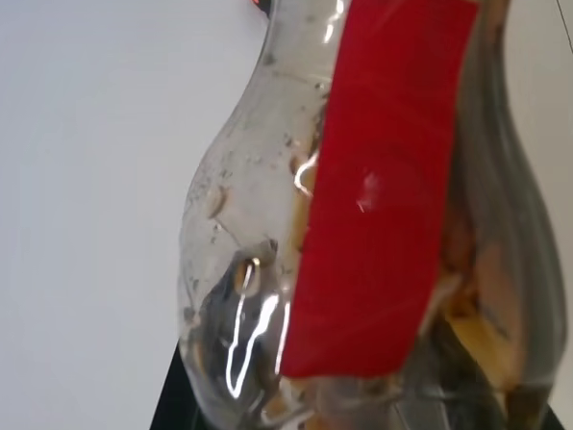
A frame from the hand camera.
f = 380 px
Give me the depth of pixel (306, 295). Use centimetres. 10.1 cm
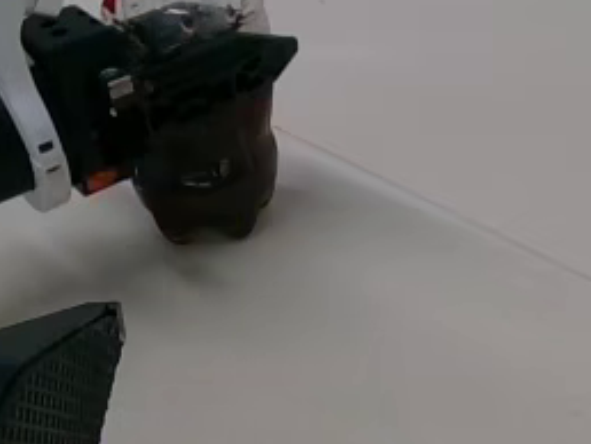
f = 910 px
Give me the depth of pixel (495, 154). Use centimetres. 43.8 cm
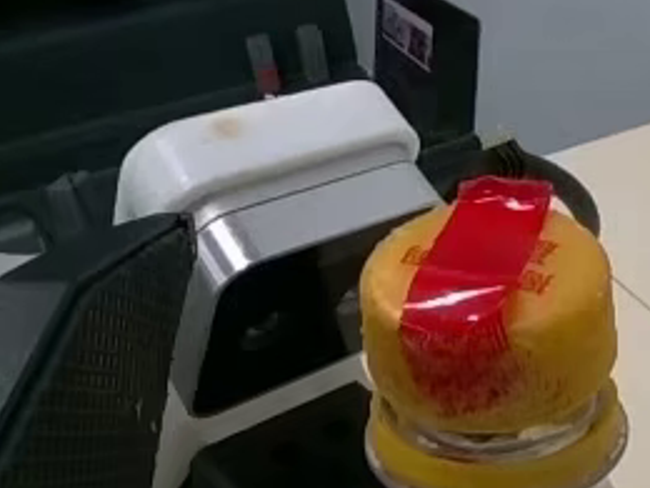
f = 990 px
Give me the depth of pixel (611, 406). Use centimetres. 10.2 cm
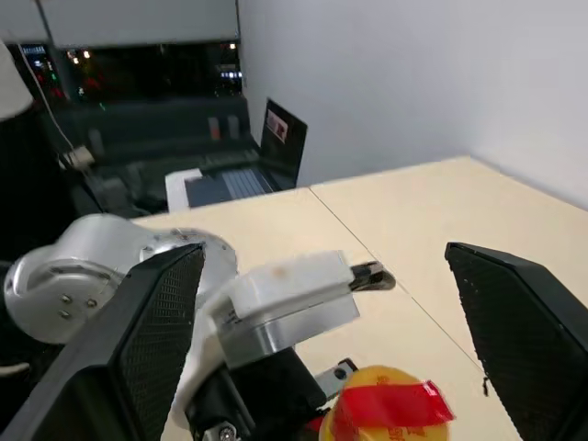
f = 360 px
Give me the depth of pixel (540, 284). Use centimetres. 7.1 cm
